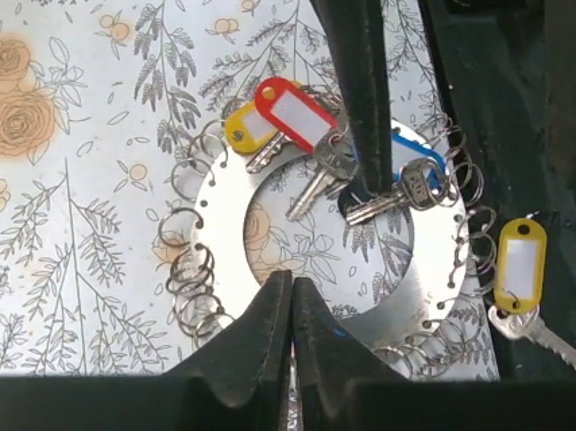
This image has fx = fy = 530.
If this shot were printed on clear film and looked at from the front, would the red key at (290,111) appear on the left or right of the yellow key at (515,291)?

left

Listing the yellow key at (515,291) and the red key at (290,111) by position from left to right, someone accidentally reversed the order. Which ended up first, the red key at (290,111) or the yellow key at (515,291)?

the yellow key

